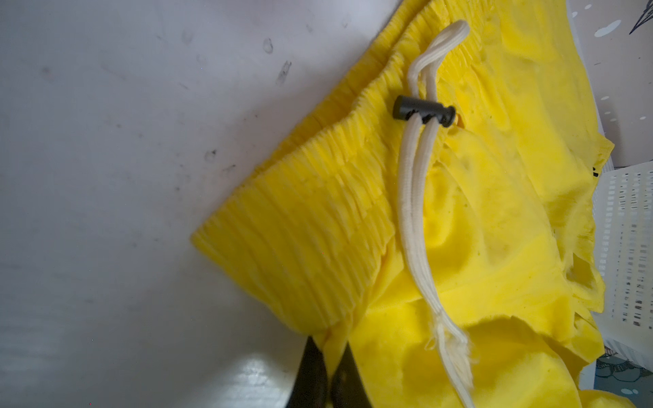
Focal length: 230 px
Query: Depth of the spot at <214, 171> from the viewer?
Result: 8.4cm
Query: How far off is the spot at <89, 163> from the spot at <559, 327>?
Result: 34.3cm
Query: How much farther off is the spot at <596, 45> than the spot at <89, 163>?
Result: 32.8cm
Query: Where along the depth axis is the spot at <281, 97>, counting from the camera?
Result: 9.7cm
Query: Which is nearer to the camera, would you say: the spot at <316, 119> or the spot at <559, 327>?
Result: the spot at <316, 119>
Query: How far does the spot at <360, 95> lie from the point of view of this shot?
Result: 10.5cm
Query: The spot at <214, 171> is how far from the spot at <360, 95>?
Result: 7.0cm
